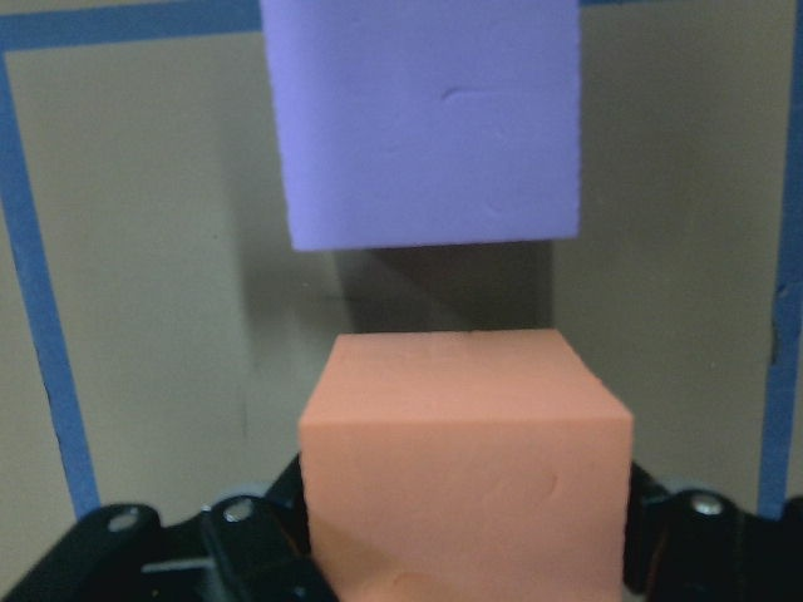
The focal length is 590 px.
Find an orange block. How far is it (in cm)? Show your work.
Location: (467, 454)
Endpoints: (303, 465), (629, 465)
Span in pixels = 629 − 303 = 326 px
Real span ≈ 6.2 cm
Depth = focal length × real span ÷ span in pixels = 590 × 6.2 ÷ 326 = 11.2 cm
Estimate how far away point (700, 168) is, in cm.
18.0
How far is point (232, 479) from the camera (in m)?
0.202
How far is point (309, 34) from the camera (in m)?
0.111
